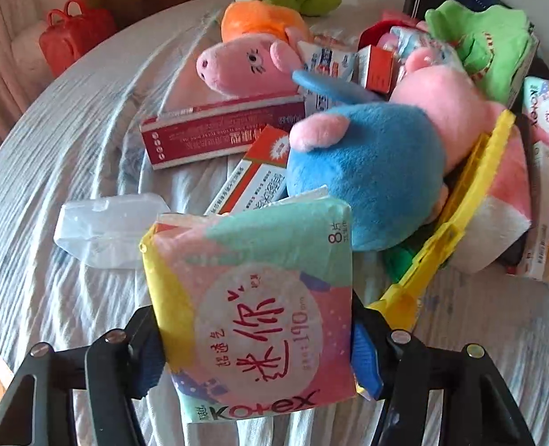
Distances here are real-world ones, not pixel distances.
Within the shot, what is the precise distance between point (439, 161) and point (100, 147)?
31.5 centimetres

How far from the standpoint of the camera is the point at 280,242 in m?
0.086

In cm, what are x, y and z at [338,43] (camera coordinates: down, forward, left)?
(-26.5, 33.9, -10.0)

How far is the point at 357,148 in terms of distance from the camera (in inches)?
4.97

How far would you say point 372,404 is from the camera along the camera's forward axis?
0.150 meters

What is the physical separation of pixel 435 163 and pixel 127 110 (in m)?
0.320

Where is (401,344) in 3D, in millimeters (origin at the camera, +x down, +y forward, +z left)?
(39, 75, -41)

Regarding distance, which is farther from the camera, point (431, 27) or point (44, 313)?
point (431, 27)

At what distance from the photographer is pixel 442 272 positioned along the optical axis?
7.78 inches

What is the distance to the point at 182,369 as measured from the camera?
86 millimetres

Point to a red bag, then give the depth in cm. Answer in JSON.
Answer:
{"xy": [75, 32], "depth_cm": 41.2}

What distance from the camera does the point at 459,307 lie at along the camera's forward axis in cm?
18.3

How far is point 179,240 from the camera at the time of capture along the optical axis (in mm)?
83

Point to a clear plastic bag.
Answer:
(109, 229)

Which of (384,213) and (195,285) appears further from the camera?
(384,213)

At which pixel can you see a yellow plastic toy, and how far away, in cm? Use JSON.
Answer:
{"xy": [458, 213], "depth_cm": 13.1}

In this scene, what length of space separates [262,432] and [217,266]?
0.436 ft

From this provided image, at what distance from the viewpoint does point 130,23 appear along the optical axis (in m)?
0.557

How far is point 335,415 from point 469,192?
0.534ft

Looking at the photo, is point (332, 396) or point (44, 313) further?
point (44, 313)

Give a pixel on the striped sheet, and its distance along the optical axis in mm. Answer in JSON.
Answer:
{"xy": [46, 267], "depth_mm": 184}
